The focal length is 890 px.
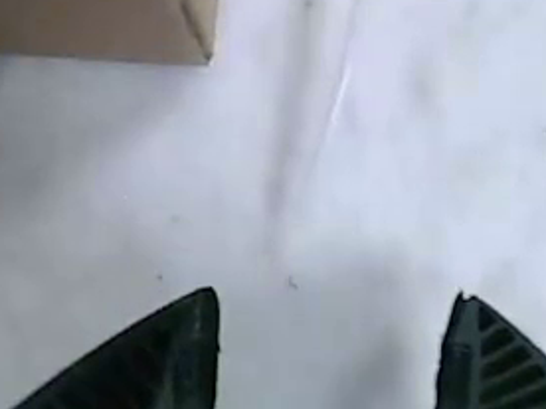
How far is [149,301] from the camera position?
170mm

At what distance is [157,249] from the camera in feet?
0.562

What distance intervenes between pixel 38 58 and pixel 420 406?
0.100 meters

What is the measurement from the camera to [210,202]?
0.172 meters

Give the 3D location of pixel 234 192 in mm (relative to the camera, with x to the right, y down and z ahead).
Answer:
(-7, -2, 172)

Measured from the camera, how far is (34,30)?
0.521 feet

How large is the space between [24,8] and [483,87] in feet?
0.283

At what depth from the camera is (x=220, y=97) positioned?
0.175m

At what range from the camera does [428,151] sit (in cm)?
17.2

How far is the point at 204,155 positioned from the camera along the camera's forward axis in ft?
0.569

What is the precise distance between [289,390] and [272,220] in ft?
0.106

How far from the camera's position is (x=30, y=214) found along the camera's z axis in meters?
0.174

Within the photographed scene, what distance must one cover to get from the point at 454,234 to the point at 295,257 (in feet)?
0.100

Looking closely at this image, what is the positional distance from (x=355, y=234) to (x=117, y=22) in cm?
5.9

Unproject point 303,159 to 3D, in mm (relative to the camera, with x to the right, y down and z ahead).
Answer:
(6, -9, 173)

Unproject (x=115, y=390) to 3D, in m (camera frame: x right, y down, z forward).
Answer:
(-0.020, 0.024, 0.113)

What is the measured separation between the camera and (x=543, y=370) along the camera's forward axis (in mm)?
117

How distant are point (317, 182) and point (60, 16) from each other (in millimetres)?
56
